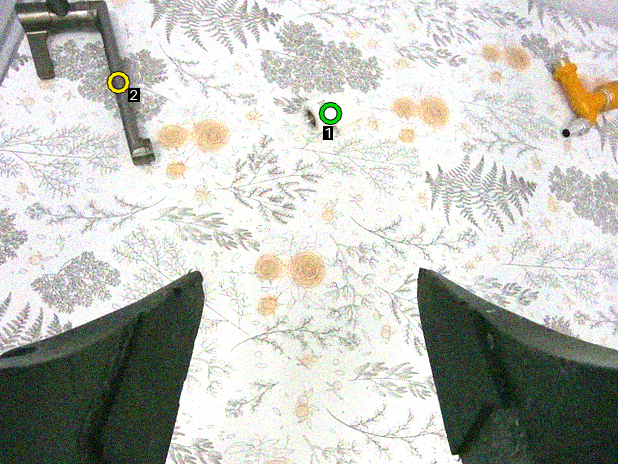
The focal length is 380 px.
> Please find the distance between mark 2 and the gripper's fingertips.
14.1 in
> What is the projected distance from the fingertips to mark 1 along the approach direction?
11.3 in
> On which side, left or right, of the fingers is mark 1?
right
